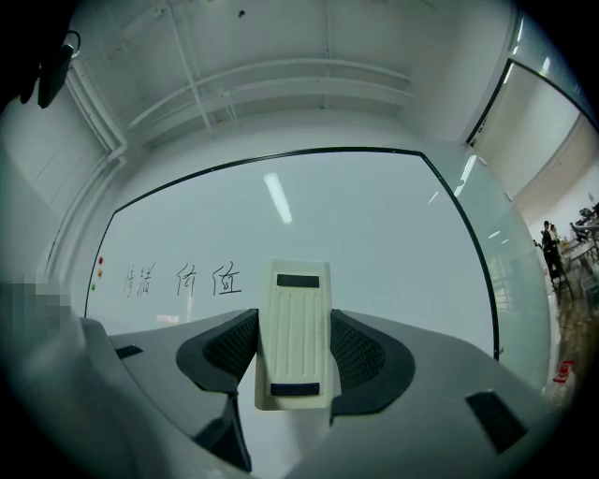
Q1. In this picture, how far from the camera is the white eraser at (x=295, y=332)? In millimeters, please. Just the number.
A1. 92

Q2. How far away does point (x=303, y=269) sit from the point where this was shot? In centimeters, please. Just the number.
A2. 10.2

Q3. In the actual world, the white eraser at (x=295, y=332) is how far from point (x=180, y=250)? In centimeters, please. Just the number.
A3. 25.0

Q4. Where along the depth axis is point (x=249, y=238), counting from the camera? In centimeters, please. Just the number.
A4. 20.7

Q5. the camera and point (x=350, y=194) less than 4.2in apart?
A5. No

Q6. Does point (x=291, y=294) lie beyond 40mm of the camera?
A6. Yes

